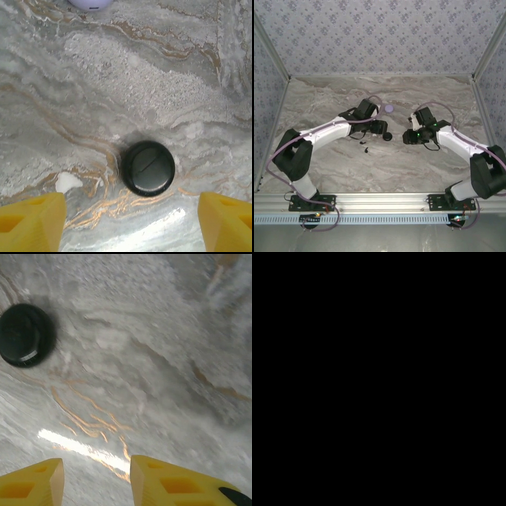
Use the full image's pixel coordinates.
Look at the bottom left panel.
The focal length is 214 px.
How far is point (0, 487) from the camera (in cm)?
6.7
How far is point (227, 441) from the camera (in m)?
0.130
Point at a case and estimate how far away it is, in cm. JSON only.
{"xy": [24, 335], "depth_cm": 15.6}
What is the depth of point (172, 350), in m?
0.137
